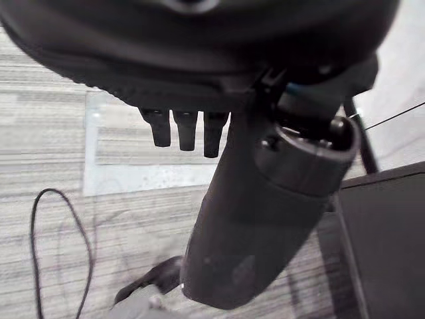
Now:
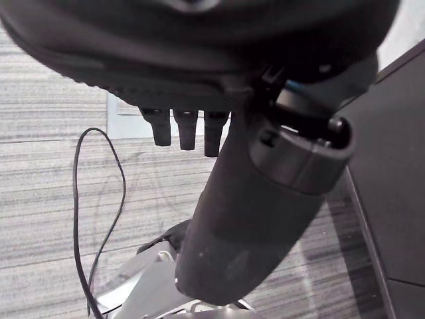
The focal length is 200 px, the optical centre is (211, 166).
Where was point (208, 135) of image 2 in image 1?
on the gripper
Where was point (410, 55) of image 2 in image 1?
out of view
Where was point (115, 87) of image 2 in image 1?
on the gripper
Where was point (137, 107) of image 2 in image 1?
moved
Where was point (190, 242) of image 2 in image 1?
on the gripper
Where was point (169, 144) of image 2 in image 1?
moved
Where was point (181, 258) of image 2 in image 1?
moved
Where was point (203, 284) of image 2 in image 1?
on the gripper
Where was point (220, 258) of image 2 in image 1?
on the gripper
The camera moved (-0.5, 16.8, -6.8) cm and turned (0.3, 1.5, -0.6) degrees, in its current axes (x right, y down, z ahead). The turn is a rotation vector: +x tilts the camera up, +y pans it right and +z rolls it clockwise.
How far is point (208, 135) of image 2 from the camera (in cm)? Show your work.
In image 1: it moves with the camera, so can't triangulate
Depth ~ 13.2 cm
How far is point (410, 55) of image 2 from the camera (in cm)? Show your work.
In image 1: out of view, so can't triangulate
Depth ~ 62.2 cm
